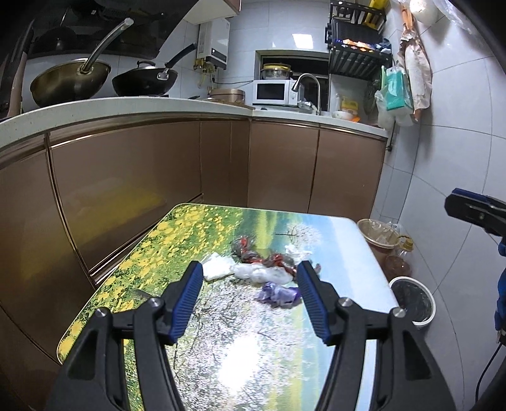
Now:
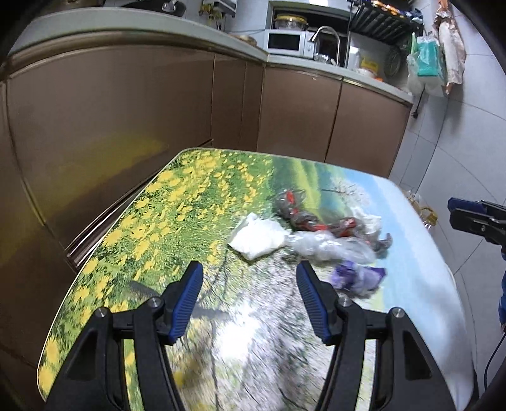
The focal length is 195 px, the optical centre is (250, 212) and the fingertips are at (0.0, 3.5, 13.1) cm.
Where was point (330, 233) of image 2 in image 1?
[261, 264]
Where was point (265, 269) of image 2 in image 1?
[217, 286]
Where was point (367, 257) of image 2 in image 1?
[283, 279]
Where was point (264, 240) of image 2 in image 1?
[219, 269]
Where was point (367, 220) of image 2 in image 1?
[296, 255]
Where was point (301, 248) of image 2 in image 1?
[240, 274]
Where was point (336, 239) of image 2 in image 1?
[266, 268]
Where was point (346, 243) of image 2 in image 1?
[272, 271]
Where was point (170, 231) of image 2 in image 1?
[163, 263]
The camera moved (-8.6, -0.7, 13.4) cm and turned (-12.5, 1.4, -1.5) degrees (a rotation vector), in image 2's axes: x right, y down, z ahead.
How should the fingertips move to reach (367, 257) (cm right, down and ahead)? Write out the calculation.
Same point in image 1: (283, 279)
Lens distortion: too large to triangulate
Depth by eye ≈ 18.8 cm
Right of the camera ≈ 13.3 cm
Down from the camera ≈ 5.1 cm
From the fingertips = (right, down, depth) - fingertips = (13.3, 5.1, 18.8) - (0.0, 3.5, 13.1) = (13.3, 1.6, 5.7) cm
Would closing now pinch that exact spot? no
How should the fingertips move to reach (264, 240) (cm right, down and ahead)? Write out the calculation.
Same point in image 1: (219, 269)
Lens distortion: small
With the camera's turn undone = (219, 269) rotated by (12.5, -1.4, 1.5) degrees = (214, 224)
Disparity in x = 214 - 264 = -50 px
Pixels from centre = 214 - 250 = -36 px
Depth = (focal length * move right - pixels from centre * move ahead) / disparity = (195 * (-8.6) - (-36) * 13.4) / (-50) = (-1677 - (-482.4)) / (-50) = -1194.6 / (-50) = 23.9 cm
Right of the camera = (x - centre x) * depth / focal length = (264 - 250) * 23.9 / 195 = 1.7 cm
Down from the camera = (y - centre y) * depth / focal length = (240 - 212) * 23.9 / 195 = 3.4 cm
From the fingertips = (right, down, depth) - fingertips = (1.7, 3.4, 23.9) - (0.0, 3.5, 13.1) = (1.7, -0.1, 10.8) cm
Would closing now pinch that exact spot? no
